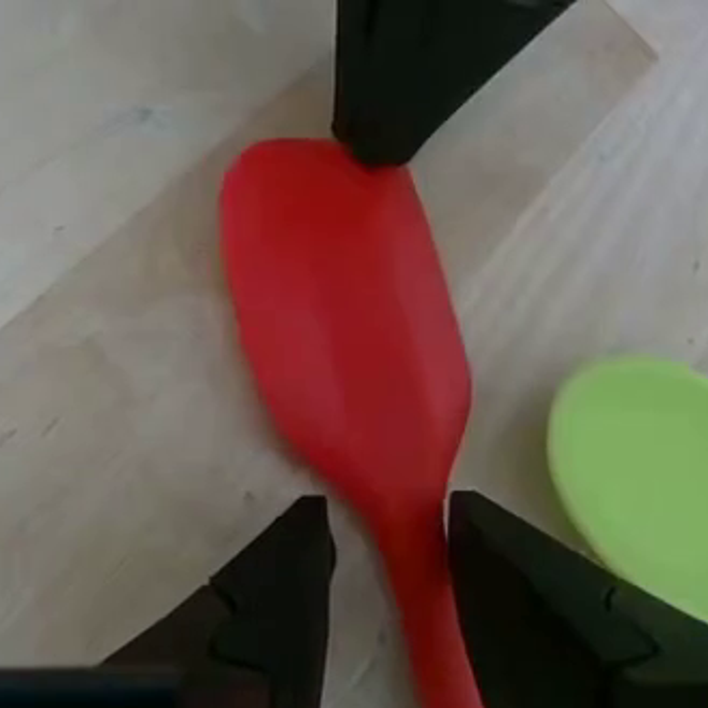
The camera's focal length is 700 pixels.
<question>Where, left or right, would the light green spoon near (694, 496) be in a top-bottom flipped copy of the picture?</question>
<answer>Right</answer>
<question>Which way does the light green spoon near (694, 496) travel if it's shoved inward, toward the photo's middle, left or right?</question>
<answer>Left</answer>
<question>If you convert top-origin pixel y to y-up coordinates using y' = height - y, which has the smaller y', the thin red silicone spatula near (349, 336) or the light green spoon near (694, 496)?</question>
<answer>The light green spoon</answer>
